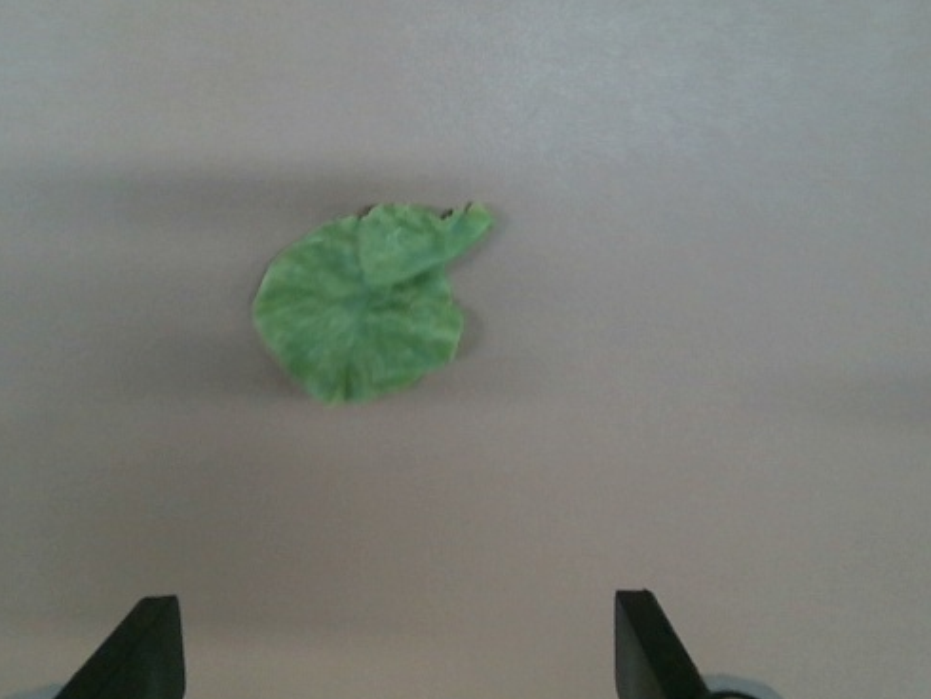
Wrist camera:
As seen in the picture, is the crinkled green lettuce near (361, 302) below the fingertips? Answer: no
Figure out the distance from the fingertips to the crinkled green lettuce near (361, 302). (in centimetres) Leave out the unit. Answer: 26.4
